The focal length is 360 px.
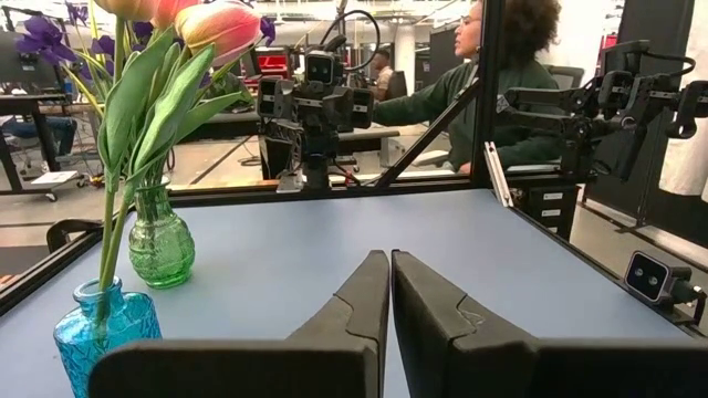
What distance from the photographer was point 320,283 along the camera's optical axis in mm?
454

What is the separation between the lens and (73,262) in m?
0.52

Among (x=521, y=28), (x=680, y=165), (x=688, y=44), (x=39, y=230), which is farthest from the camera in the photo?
(x=39, y=230)

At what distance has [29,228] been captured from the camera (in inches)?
110.44

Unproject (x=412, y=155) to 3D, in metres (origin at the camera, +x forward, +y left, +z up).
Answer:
(0.773, -0.118, 0.102)

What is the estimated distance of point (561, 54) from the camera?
11.032 feet

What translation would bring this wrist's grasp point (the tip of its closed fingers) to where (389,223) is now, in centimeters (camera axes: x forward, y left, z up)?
(51.3, -4.7, -1.8)

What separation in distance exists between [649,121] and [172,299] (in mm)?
832

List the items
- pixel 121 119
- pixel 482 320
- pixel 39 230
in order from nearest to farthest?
pixel 482 320 → pixel 121 119 → pixel 39 230

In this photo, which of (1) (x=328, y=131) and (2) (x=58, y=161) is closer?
(1) (x=328, y=131)

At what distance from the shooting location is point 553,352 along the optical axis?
1.37 inches

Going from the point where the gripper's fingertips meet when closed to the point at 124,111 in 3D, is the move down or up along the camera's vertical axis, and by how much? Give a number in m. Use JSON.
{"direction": "up", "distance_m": 0.079}

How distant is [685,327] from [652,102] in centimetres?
45.0

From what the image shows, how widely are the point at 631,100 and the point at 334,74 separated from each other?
544 mm

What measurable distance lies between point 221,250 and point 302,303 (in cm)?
19.7

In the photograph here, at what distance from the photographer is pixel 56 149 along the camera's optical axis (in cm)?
362.9

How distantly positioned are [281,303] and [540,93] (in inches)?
28.68

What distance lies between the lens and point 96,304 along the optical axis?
25.1 cm

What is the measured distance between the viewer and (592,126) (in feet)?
2.56

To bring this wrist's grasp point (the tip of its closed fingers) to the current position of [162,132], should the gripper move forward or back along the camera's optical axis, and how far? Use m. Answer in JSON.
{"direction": "forward", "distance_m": 0.121}

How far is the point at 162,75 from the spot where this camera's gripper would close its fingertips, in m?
0.22

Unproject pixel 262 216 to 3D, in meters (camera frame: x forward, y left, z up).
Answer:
(0.670, 0.176, -0.025)

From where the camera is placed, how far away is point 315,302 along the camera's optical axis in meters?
0.42

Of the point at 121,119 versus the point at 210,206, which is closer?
the point at 121,119

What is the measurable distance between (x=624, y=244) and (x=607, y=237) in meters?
0.12

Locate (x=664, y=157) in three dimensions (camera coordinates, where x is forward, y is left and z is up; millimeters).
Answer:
(2296, -1989, 292)
